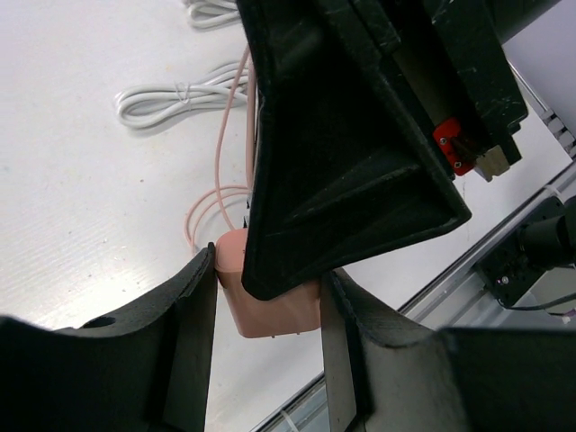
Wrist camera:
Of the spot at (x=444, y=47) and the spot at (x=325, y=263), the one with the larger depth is the spot at (x=325, y=263).
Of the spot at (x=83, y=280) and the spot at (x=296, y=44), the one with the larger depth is the spot at (x=83, y=280).
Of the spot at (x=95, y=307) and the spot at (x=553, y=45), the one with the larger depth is the spot at (x=553, y=45).
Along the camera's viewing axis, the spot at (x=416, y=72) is 8.3 cm out.
